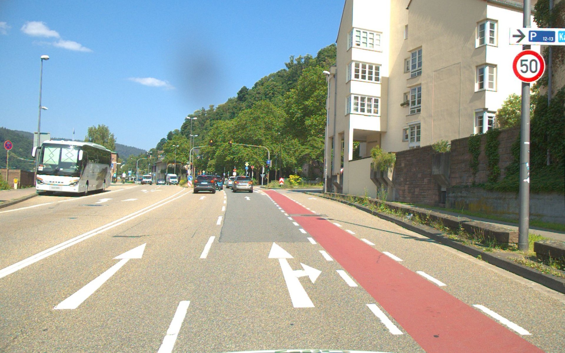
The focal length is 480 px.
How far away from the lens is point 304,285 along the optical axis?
22.1 ft

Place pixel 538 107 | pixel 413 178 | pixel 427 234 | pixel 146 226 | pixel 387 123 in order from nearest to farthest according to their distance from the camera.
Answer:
pixel 427 234
pixel 146 226
pixel 538 107
pixel 413 178
pixel 387 123

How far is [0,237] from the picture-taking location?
1141 centimetres

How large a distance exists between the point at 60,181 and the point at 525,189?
26.2 m

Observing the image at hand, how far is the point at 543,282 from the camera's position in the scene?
6.94 meters

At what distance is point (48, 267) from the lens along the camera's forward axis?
24.9 ft

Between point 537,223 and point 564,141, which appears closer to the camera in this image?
point 537,223

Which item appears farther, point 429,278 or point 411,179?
point 411,179

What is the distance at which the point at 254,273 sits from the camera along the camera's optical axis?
741cm

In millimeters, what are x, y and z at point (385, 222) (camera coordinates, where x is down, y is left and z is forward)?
(1614, -3436, 16505)

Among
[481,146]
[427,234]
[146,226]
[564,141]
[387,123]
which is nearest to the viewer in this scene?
[427,234]

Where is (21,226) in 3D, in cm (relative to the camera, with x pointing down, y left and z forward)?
(146, 777, 1388)

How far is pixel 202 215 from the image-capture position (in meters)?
18.1

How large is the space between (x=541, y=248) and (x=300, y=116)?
72558 millimetres

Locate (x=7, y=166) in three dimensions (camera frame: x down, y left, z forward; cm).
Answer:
(-47, 1848, 3143)

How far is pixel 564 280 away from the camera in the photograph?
21.5 feet

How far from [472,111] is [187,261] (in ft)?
86.6

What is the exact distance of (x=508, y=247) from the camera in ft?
30.4

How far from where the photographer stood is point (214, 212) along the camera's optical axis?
64.8ft

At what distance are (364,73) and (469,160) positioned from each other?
24217mm

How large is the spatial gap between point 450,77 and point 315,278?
28.2m

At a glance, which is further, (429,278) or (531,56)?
(531,56)

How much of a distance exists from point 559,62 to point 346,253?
11.4 m
